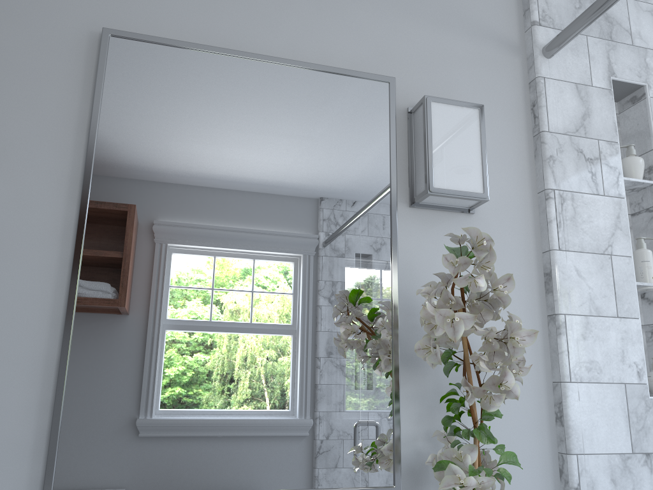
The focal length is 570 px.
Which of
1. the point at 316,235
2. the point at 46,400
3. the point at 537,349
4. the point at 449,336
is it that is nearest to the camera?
the point at 449,336

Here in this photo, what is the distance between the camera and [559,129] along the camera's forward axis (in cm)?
516

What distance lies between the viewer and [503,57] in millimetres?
1575

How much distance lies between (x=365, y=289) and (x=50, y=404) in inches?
26.6

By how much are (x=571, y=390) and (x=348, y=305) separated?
0.58 m

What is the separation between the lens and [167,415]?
1.10 m

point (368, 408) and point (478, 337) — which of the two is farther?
point (478, 337)

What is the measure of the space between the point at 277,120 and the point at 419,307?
0.55 m

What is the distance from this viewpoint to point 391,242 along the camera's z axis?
1.32 meters

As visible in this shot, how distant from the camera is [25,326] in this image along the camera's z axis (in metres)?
1.09

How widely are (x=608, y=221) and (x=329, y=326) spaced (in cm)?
407

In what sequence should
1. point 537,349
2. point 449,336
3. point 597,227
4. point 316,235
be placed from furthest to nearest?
point 597,227
point 537,349
point 316,235
point 449,336

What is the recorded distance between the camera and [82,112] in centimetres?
122

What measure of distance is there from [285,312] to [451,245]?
0.46m

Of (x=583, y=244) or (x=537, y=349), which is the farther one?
(x=583, y=244)

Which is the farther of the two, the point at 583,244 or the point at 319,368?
the point at 583,244

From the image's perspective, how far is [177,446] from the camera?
1.09 meters

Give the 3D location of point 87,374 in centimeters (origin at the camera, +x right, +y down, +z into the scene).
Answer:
(-46, 25, 108)

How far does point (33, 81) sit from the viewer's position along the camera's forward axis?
3.95 feet

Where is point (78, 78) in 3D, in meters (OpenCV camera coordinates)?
(-0.54, -0.36, 1.23)

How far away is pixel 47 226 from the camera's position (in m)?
1.15

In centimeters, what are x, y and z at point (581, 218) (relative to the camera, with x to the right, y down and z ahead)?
(214, -22, 474)

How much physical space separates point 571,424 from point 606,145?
417cm
